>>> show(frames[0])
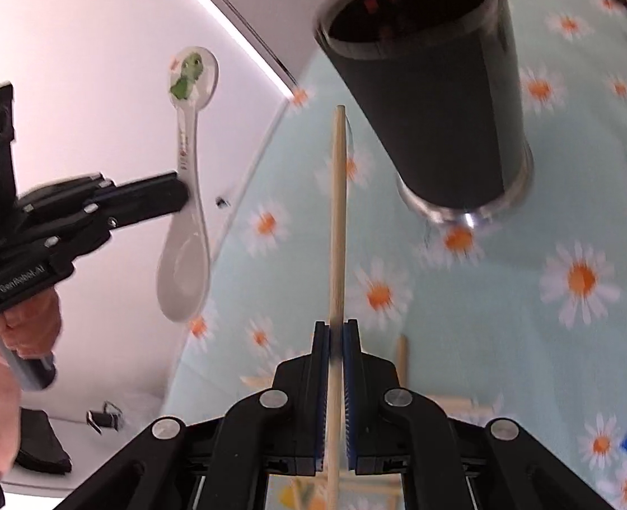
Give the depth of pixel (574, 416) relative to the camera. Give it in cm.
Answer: approx. 15.5 centimeters
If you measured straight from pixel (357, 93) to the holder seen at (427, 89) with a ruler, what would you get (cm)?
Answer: approx. 4.4 centimeters
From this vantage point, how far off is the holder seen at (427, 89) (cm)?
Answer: approx. 14.1 centimeters
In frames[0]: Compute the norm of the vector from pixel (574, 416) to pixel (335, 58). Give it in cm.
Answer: approx. 25.6 centimeters
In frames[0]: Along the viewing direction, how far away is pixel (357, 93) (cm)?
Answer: approx. 17.2 centimeters
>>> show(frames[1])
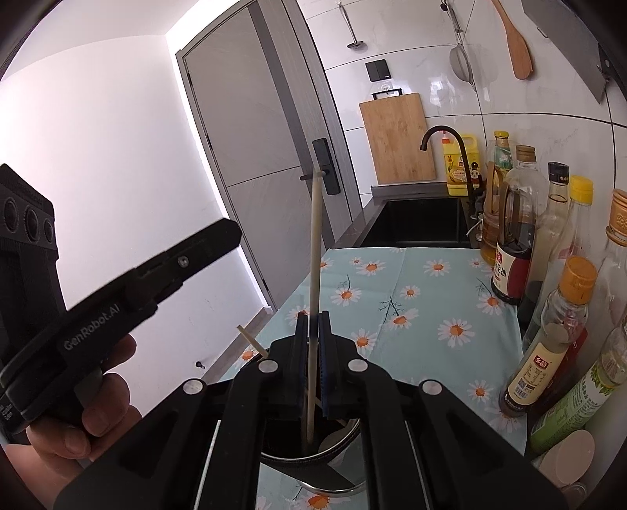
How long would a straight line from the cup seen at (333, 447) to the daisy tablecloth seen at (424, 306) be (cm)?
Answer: approx. 34.1 centimeters
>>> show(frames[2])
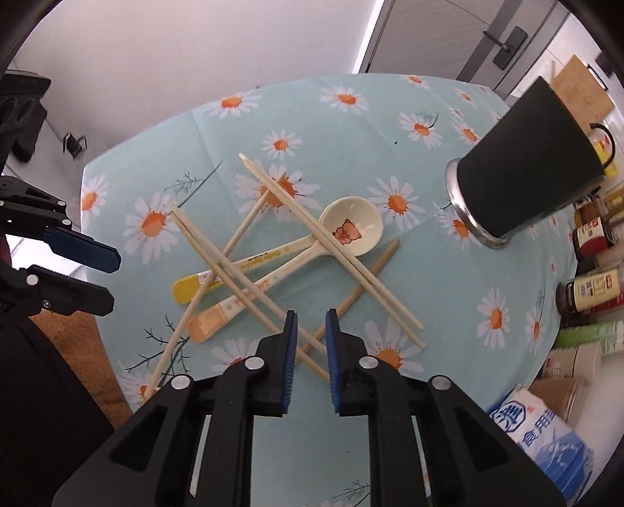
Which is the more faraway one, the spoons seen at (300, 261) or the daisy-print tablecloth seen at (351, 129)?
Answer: the daisy-print tablecloth
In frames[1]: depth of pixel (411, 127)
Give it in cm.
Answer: approx. 77.6 centimeters
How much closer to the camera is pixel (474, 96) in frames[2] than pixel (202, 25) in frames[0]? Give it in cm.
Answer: 96.1 centimeters
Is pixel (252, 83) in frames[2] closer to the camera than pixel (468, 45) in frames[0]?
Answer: no
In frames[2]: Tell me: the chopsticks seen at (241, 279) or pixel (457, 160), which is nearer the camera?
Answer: the chopsticks seen at (241, 279)
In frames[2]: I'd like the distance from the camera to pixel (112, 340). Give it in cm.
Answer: approx. 13.1 centimeters
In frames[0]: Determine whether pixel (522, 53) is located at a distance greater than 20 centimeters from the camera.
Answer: yes
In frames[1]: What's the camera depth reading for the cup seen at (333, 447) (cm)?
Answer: approx. 10.4 centimeters
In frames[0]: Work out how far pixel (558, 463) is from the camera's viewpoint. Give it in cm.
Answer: approx. 4.8 centimeters
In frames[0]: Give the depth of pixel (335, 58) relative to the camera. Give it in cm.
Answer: approx. 15.2 centimeters
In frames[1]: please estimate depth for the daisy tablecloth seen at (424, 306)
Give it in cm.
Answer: approx. 38.7 centimeters
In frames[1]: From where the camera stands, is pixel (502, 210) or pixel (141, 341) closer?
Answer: pixel (502, 210)
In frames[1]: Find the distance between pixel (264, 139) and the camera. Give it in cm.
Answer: approx. 115.7 centimeters
